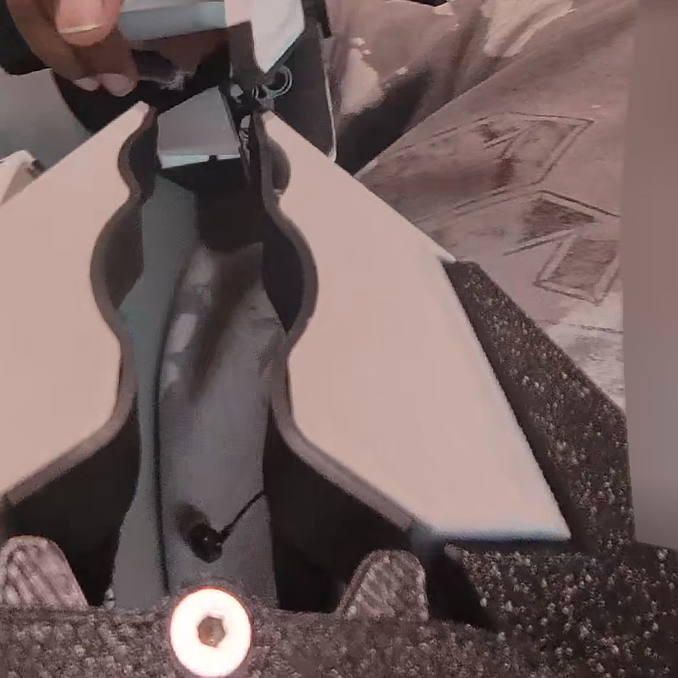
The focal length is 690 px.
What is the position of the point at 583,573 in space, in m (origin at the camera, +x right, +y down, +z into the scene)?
(0.020, 0.019, 0.071)

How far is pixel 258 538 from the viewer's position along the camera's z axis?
298mm

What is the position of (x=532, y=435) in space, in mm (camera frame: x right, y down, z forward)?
(19, 8, 80)

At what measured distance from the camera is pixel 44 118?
29.8cm

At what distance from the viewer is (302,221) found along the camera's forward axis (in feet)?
0.33

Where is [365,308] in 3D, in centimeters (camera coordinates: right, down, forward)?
(0.2, -0.5, 9.0)

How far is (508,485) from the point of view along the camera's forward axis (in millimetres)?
75

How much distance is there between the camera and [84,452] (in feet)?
0.23

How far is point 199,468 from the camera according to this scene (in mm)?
310

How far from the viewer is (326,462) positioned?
0.07m

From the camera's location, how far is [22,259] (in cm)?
8.7

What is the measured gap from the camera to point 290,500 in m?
0.08
